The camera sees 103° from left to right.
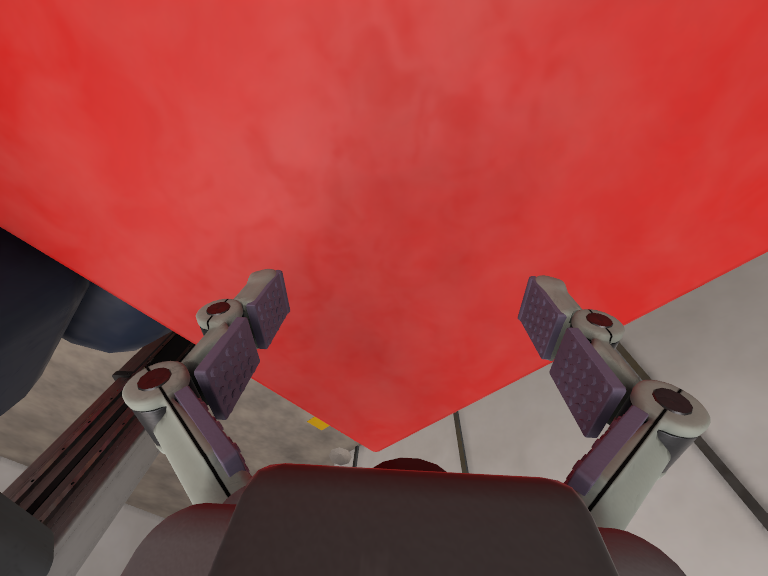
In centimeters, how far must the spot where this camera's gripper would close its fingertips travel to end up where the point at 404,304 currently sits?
10.8

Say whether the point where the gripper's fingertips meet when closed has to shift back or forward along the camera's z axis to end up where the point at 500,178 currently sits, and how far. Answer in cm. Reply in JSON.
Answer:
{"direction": "forward", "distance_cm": 5.2}

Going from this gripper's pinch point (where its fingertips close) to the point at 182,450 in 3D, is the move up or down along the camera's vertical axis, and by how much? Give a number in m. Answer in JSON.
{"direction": "down", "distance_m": 0.036}

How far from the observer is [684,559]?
3.206 feet

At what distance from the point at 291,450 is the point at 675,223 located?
3011 mm

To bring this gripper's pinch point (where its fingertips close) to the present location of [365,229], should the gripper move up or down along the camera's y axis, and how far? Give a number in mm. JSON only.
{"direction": "up", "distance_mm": 43}

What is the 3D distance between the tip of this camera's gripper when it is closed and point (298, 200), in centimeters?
11.2

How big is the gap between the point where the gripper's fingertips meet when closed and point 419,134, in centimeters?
10.2

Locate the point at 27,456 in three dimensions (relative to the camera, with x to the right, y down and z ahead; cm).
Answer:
(-345.3, 163.2, 297.5)

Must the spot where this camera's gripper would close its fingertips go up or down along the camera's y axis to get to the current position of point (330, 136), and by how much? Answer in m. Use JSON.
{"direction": "up", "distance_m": 0.093}

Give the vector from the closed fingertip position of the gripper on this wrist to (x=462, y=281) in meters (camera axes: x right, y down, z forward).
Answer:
(0.051, -0.007, 0.093)

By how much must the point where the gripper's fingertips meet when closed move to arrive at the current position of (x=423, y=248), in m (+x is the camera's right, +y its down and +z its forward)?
(0.020, -0.030, 0.080)

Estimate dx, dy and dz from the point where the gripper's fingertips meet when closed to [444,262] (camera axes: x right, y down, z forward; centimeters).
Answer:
(3.6, -2.1, 8.5)

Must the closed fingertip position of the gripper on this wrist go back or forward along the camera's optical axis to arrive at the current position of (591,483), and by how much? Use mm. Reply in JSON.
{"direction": "back", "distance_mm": 78}

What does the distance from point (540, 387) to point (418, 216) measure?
1.828 metres

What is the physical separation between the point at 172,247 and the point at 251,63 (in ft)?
0.464

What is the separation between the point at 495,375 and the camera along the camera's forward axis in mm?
284

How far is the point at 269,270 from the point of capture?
0.435 feet

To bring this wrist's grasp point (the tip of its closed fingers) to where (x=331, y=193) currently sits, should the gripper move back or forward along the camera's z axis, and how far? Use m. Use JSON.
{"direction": "forward", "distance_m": 0.063}

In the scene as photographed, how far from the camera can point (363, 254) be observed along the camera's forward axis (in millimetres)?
225
